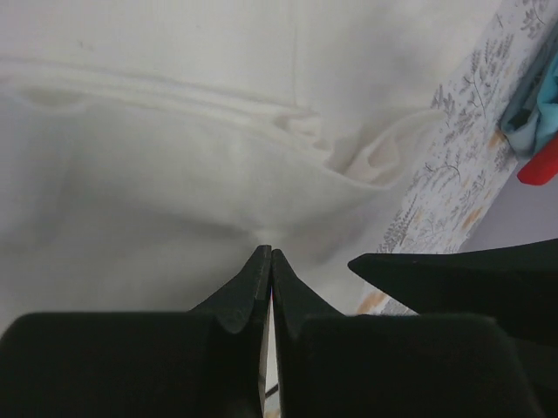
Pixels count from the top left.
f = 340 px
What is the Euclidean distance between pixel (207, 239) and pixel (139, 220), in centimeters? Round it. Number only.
3
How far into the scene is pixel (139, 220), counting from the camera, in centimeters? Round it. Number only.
12
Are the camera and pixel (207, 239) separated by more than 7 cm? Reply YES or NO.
YES
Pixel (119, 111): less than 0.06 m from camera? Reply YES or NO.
NO
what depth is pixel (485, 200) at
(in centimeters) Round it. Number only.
57
